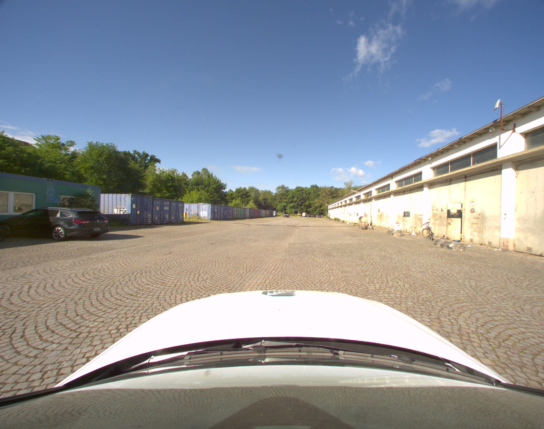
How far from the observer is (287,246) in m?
9.77

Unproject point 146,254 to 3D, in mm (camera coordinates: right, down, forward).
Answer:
(-4343, 1366, 6821)

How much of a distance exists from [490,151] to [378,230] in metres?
11.3

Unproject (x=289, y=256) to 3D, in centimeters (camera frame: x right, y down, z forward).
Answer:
(50, 153, 733)

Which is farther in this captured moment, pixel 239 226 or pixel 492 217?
pixel 239 226

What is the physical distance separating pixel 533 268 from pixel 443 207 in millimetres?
8059

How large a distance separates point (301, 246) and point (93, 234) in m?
10.5

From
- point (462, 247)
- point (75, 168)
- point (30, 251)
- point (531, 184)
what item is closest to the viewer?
point (30, 251)

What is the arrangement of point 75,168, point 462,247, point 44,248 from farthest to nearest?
point 75,168 > point 462,247 > point 44,248

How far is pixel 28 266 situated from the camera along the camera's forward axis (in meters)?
5.26

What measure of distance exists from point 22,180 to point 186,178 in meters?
64.5

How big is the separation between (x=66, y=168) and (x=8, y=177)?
94.8 feet

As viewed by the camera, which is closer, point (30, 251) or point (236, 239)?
point (30, 251)

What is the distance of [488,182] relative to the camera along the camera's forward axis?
9.74 m

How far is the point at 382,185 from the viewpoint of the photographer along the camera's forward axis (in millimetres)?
23575

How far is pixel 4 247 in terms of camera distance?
23.0ft

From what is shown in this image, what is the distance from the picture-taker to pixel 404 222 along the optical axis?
18.2 m

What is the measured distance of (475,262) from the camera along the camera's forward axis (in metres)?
6.41

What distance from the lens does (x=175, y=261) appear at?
579cm

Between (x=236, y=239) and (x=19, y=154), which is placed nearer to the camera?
(x=236, y=239)

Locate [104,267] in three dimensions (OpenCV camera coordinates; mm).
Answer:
(-4381, 1367, 5202)

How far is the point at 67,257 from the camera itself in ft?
20.6

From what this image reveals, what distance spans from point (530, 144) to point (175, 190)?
58.9m
